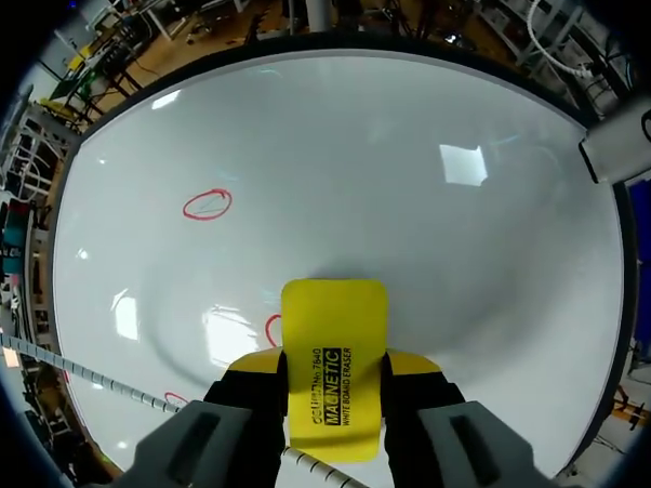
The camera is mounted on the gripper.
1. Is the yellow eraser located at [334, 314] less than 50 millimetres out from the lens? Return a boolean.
false
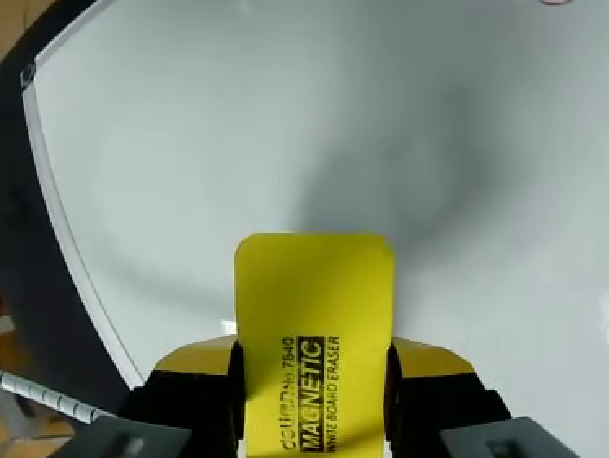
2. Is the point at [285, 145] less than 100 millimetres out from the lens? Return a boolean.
false
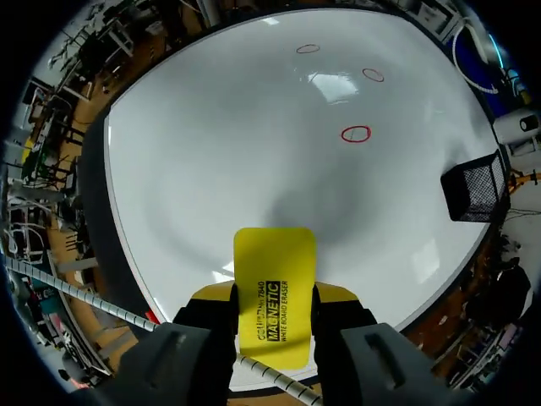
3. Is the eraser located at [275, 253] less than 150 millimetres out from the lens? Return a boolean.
true
